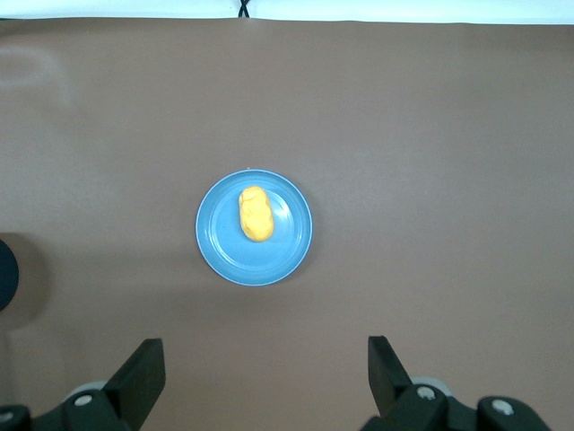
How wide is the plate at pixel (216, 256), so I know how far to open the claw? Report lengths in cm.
20.1 centimetres wide.

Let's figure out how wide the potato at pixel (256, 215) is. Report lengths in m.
I'd estimate 0.055 metres.

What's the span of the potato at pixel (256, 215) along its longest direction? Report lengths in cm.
9.4 centimetres end to end.

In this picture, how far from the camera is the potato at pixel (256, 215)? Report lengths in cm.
Close to 56.7 centimetres.

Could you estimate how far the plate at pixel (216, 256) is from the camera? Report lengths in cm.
Estimated at 60.3 centimetres.

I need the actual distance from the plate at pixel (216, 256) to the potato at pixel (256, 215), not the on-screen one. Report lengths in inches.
Close to 4.2 inches.

